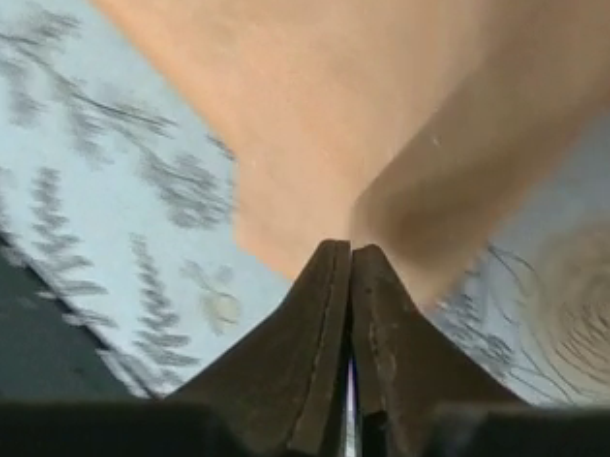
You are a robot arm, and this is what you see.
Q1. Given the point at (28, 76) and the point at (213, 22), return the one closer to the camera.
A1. point at (213, 22)

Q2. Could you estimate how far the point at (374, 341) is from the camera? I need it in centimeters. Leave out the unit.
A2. 9.8

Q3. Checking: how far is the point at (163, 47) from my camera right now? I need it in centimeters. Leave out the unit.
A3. 17.5

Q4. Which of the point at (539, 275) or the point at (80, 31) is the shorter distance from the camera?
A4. point at (539, 275)

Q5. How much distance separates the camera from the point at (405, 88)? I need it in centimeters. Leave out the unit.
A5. 14.6

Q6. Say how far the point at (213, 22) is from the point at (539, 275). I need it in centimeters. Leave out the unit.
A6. 8.1

